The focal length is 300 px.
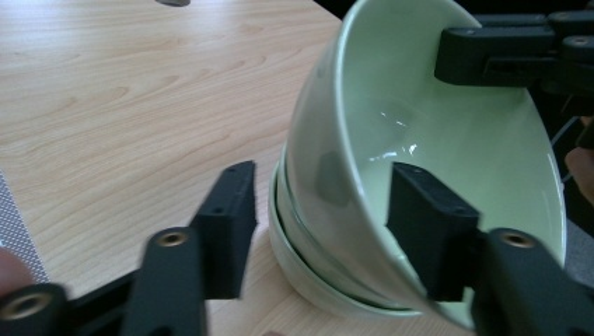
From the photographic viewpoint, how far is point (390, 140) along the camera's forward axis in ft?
0.555

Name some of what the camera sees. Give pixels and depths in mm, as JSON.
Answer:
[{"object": "bowl nested beneath", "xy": [308, 284], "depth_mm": 160}]

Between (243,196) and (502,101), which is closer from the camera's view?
(243,196)

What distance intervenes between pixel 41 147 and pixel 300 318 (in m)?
0.218

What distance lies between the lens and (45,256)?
0.571ft

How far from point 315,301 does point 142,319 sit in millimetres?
142

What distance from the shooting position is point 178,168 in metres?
0.238

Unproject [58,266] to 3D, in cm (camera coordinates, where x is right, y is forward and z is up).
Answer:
(-13.6, 17.3, -5.7)

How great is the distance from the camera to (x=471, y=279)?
0.072 meters

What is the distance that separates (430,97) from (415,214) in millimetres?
99

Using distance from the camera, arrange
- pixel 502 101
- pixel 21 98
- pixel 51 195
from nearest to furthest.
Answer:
pixel 502 101 < pixel 51 195 < pixel 21 98

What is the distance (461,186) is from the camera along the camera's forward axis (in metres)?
0.165

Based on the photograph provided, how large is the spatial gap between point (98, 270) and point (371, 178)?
16.8 cm

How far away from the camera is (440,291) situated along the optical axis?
0.074m

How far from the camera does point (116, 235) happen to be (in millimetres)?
193

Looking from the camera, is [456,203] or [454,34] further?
[454,34]

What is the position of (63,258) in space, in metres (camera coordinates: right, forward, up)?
(-0.136, 0.176, -0.053)

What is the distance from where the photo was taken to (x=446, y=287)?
7.3 cm
